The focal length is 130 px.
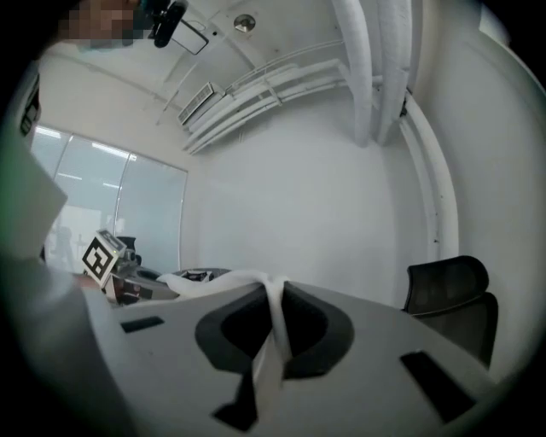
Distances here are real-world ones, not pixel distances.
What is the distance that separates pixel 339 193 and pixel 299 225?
1.663 feet

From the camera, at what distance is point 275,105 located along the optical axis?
1369 mm

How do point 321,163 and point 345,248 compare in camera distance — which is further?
point 321,163

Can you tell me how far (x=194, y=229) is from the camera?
2.287 meters

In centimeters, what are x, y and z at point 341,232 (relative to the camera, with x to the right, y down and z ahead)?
(60.4, 15.0, 108.9)

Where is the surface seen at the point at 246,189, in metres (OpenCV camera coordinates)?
(-0.386, -0.360, 1.730)

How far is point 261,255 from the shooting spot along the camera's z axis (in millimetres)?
1474

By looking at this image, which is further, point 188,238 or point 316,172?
point 188,238

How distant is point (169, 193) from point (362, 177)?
291.5cm

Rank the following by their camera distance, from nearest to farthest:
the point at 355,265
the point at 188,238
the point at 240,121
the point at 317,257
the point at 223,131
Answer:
the point at 355,265, the point at 317,257, the point at 240,121, the point at 223,131, the point at 188,238

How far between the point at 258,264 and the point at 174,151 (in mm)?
2623

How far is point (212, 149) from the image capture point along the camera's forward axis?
2.425 m

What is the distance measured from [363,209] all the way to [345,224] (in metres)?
0.208

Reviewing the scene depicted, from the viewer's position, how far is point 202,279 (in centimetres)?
94.6

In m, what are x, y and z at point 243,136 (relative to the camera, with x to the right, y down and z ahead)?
(-0.539, -1.354, 1.974)

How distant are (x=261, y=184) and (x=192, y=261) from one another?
6.511ft

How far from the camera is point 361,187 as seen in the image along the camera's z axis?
3.432 feet

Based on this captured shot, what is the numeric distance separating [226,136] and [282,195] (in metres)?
1.888

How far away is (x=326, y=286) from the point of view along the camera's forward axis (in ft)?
3.540

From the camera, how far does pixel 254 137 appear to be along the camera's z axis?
6.004 feet

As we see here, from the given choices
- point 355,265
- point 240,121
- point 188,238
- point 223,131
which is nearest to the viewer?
point 355,265

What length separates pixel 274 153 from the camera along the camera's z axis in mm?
1589

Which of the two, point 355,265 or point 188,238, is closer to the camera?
point 355,265
